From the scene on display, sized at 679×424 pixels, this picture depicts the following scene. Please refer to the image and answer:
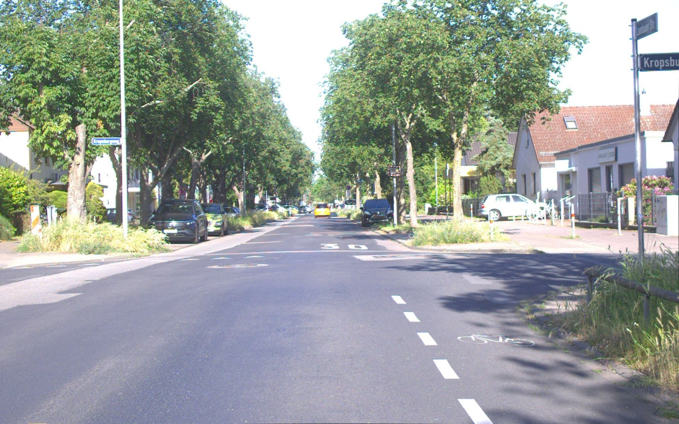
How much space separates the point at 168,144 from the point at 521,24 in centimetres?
2275

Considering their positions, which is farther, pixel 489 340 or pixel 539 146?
pixel 539 146

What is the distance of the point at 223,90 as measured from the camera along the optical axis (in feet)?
158

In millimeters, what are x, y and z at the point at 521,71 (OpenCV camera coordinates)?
(5128, -3769, 33725)

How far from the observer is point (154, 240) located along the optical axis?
111 feet

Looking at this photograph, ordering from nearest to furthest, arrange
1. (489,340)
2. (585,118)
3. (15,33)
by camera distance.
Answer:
(489,340) → (15,33) → (585,118)

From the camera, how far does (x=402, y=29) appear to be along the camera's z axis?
34577 millimetres

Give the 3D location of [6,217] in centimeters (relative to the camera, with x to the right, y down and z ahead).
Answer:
(-1287, 37, 4713)

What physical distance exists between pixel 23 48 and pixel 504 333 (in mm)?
26724

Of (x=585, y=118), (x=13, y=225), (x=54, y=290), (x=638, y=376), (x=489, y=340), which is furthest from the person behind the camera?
(x=585, y=118)

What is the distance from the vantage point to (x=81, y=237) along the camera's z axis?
3388 cm

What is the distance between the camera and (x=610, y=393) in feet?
30.5

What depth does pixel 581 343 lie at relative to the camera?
39.5 ft

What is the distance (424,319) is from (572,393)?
4.90 meters

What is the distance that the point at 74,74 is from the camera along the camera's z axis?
3668 cm

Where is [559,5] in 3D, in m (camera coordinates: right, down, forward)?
(6.79, -6.16, 37.01)

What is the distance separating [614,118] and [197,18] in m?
32.3

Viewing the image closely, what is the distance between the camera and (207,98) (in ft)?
158

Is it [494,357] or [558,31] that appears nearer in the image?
[494,357]

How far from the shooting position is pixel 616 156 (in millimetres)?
52439

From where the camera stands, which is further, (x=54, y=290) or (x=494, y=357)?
(x=54, y=290)

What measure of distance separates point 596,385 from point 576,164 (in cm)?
5153

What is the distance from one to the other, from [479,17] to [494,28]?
55 cm
